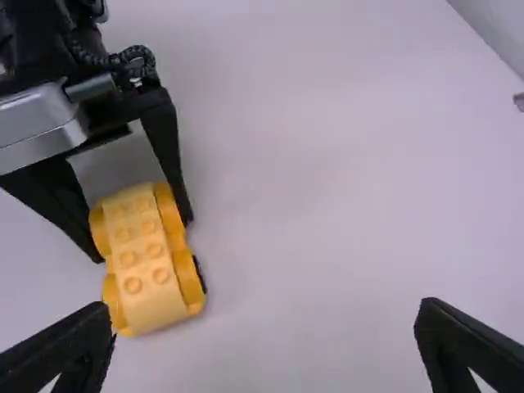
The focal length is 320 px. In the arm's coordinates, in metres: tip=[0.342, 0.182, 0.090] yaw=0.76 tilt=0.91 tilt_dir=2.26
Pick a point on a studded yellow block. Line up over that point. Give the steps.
Studded yellow block: pixel (153, 290)
Going straight down, the gripper lands at: (250, 340)
Offset right in the image: about -0.057 m
Offset up in the image: about 0.025 m
Image right, in the arm's axes = (cos(yaw), sin(yaw)) = (cos(0.76), sin(0.76)) = (0.725, 0.689)
Image up, in the arm's axes = (-sin(yaw), cos(yaw)) = (-0.689, 0.725)
Move = offset right * image right + offset up * image up = -0.057 * (0.725, 0.689) + 0.025 * (-0.689, 0.725) = (-0.059, -0.021) m
New position = tip + move = (0.342, 0.182) + (-0.059, -0.021) = (0.283, 0.161) m
Length of the move = sqrt((-0.059)^2 + (-0.021)^2) = 0.063 m
Lined up to begin with (within 0.02 m)? 0.063 >= 0.02, so no
